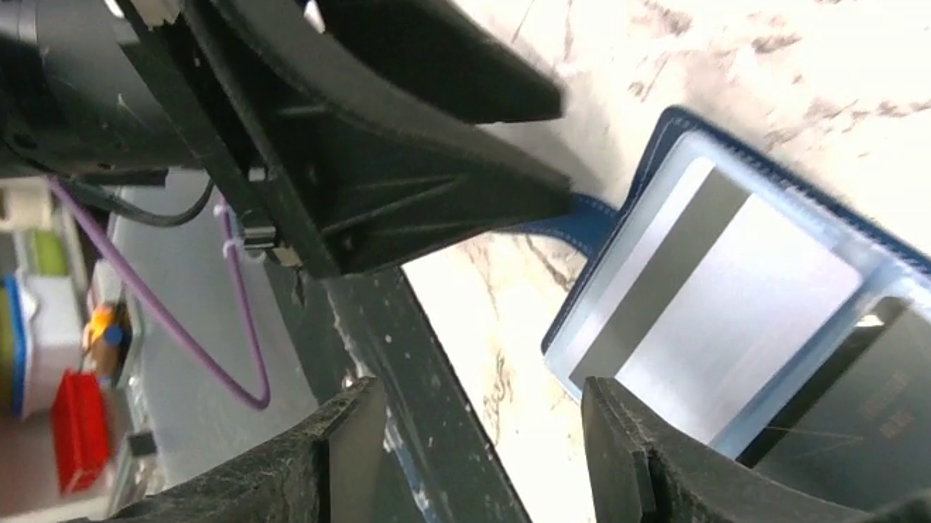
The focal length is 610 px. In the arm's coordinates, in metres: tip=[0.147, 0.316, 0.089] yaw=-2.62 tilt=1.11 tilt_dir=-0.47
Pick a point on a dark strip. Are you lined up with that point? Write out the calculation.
Dark strip: at (714, 205)
Where the gripper would land if lowered vertically: (640, 365)
Error right in the picture ≈ 0.027 m
Error up in the picture ≈ 0.047 m
Picture right, in the arm's axes = (cos(yaw), sin(yaw)) = (cos(-2.62), sin(-2.62)) = (-0.867, -0.498)
Picture up, in the arm's axes = (-sin(yaw), cos(yaw)) = (0.498, -0.867)
Move = error right × picture right + error up × picture up = 0.027 × (-0.867, -0.498) + 0.047 × (0.498, -0.867) = (0.000, -0.054) m
Target = tip + move = (0.147, 0.316) + (0.000, -0.054) = (0.147, 0.262) m
Length of the move = √(0.000² + (-0.054)²) = 0.054 m
Lined up (within 0.02 m)? 0.054 ≥ 0.02, so no
